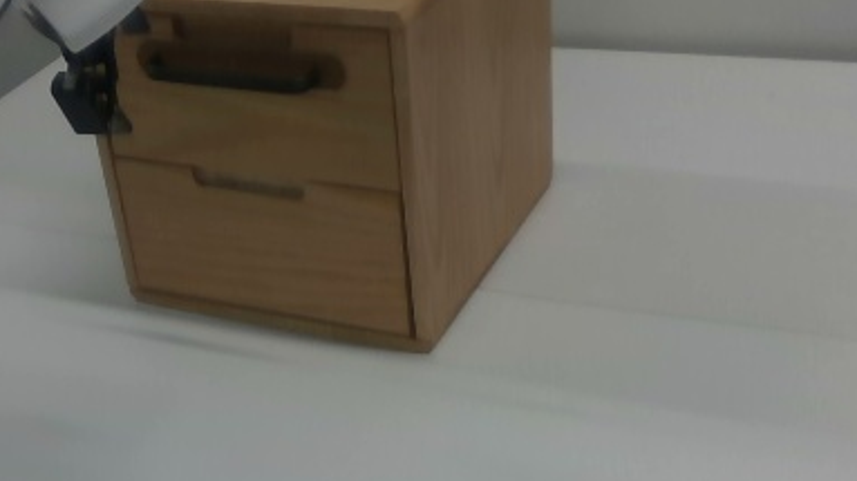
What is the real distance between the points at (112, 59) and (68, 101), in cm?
5.1
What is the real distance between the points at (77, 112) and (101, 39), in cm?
5.7
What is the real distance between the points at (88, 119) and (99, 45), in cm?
5.7
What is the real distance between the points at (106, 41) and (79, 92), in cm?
5.0
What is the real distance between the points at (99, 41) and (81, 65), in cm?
2.6
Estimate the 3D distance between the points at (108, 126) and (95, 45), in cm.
6.1
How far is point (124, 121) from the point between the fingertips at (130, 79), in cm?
5.3
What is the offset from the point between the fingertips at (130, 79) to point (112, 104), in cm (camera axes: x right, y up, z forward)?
-0.7, -3.1, -6.3
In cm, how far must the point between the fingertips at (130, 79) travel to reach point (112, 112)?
7.3
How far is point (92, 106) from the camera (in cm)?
99.8
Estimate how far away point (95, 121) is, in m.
1.024
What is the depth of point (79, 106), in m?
1.002
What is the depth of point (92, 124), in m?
1.024
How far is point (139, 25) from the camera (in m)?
1.099
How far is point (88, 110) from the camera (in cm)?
100.2
